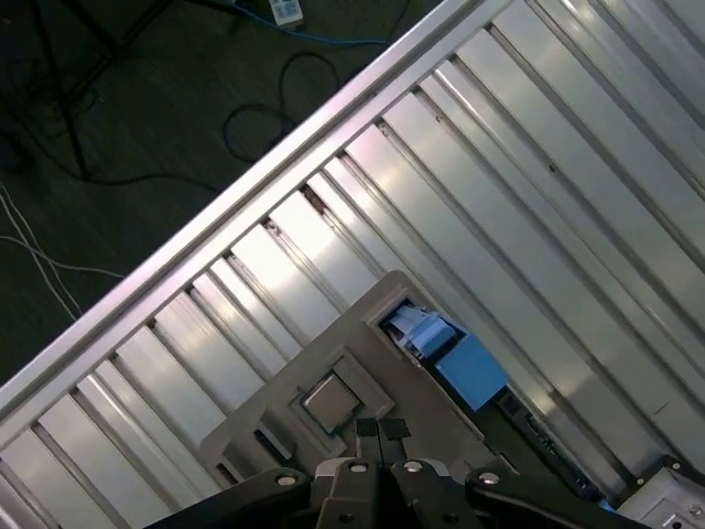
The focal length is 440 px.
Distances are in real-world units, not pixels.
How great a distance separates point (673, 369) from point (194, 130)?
1.170 metres

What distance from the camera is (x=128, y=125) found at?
46.25 inches

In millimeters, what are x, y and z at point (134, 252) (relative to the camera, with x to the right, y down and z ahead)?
(-580, -45, 1174)

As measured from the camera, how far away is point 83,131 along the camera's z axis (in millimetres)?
1172

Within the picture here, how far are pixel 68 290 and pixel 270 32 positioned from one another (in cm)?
89.2

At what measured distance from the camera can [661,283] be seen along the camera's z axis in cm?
34.8

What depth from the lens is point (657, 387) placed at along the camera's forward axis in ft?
1.130

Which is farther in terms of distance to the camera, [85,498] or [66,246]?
[66,246]

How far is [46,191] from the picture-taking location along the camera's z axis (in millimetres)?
1173

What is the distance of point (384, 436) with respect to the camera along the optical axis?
0.148 meters

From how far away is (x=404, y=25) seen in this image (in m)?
1.207

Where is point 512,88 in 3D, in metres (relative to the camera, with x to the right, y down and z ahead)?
(0.132, -0.146, 0.352)

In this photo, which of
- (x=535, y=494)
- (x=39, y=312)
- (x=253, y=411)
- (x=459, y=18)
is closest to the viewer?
(x=535, y=494)

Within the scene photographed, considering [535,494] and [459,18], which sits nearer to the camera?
[535,494]

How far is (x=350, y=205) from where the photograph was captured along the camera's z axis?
34.8 centimetres

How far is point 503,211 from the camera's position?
34.8cm

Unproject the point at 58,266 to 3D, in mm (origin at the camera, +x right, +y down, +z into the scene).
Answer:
(-788, -9, 1172)

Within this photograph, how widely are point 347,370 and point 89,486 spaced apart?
22.3 centimetres

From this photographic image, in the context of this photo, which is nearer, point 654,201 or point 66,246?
point 654,201

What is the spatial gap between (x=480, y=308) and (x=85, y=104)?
126.4 cm

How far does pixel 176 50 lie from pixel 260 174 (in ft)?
3.477

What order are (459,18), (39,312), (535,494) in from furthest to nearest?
(39,312)
(459,18)
(535,494)

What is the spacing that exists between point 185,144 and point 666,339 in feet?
3.794
